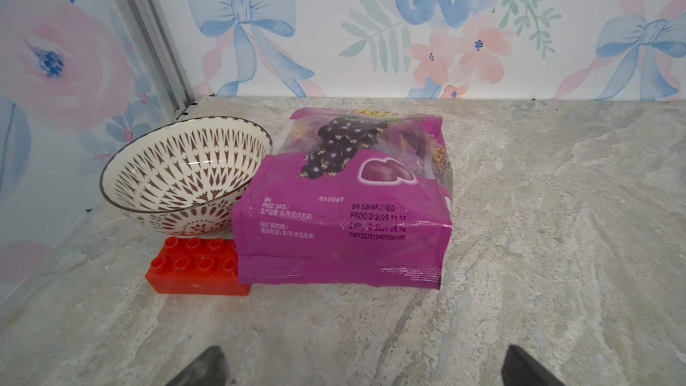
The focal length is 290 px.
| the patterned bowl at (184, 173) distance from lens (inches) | 9.9 |
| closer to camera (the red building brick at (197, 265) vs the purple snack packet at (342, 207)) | purple snack packet |
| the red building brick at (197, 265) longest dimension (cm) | 6.0 |
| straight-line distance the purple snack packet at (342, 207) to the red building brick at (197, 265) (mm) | 110 |
